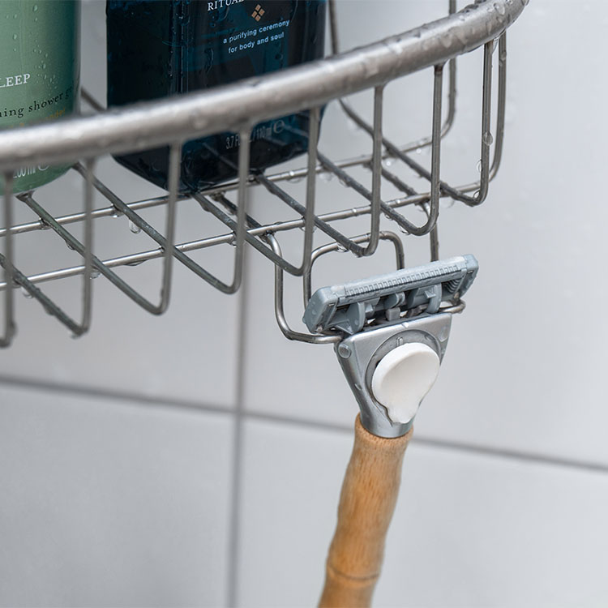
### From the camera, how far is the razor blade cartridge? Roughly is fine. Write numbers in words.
Thirteen inches.

